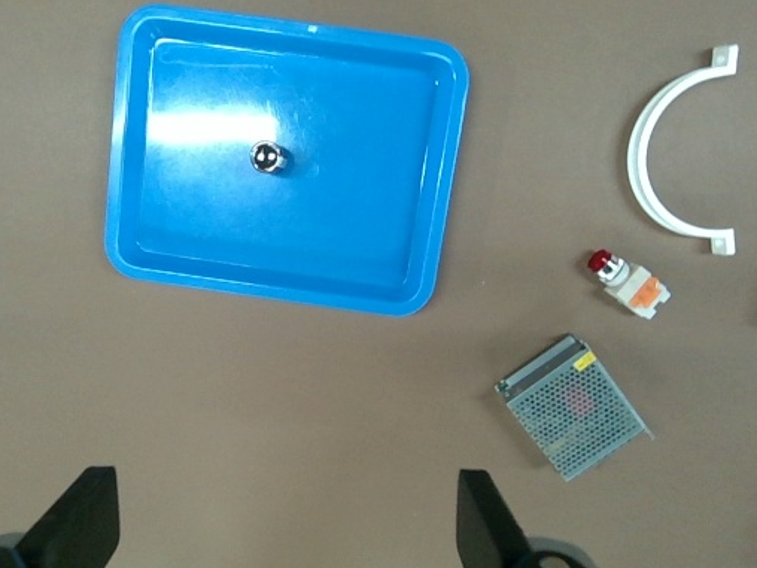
Operator: Hey, how wide's the perforated metal box, in centimeters?
Robot: around 9.8 cm
Operator: 58 cm wide hole, the blue tray pass or not
True or false?
Robot: true
Operator: camera to the blue tray distance pls
Report lengths in centimeters.
Robot: around 57.5 cm
